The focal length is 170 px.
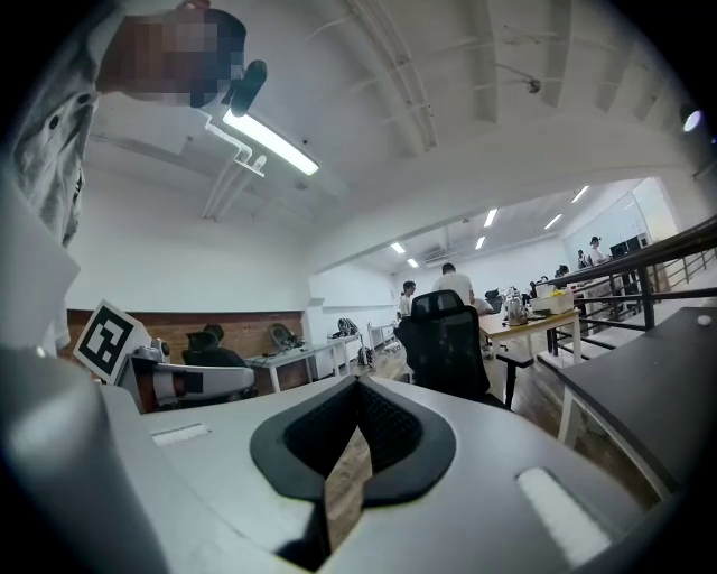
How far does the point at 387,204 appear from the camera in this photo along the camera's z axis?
2.529m

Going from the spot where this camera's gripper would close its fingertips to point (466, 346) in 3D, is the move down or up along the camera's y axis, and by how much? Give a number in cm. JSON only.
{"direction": "down", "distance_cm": 29.3}

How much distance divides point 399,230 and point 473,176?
137.7cm

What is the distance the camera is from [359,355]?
13.171 feet

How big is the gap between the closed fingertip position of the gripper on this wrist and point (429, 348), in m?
1.045

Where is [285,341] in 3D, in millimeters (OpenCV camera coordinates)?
(-1100, 735, 2325)

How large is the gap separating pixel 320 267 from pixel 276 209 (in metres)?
1.345

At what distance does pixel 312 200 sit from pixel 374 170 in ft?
4.046

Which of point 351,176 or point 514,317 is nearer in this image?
point 514,317

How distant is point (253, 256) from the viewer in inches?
96.86

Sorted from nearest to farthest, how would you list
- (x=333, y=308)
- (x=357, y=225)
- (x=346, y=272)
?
(x=357, y=225), (x=333, y=308), (x=346, y=272)

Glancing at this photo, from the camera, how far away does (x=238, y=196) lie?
208.3 centimetres

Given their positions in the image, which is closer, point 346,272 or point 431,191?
point 431,191

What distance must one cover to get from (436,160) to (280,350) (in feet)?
12.385

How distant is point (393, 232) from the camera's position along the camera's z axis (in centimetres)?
246.2

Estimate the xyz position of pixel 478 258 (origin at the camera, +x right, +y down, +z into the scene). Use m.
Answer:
(4.171, -1.160, 5.174)

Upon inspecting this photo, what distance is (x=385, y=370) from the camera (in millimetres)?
3180

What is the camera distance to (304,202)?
2801 mm

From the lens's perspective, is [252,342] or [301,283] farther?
[301,283]

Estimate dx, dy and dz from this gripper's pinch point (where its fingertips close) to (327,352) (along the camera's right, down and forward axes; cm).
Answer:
(-64.2, 118.0, 316.9)

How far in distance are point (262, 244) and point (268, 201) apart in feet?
2.430

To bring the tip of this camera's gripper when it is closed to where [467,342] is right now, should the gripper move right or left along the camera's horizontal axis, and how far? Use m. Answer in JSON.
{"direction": "right", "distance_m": 0.681}

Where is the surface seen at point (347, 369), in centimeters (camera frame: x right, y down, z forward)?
(-23.9, 155.1, 319.3)

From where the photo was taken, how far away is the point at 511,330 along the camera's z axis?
98.7 centimetres

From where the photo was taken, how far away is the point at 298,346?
7.454ft

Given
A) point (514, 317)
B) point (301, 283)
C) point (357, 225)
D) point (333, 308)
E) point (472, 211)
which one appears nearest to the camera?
point (514, 317)

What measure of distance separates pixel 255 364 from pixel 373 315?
4.237 m
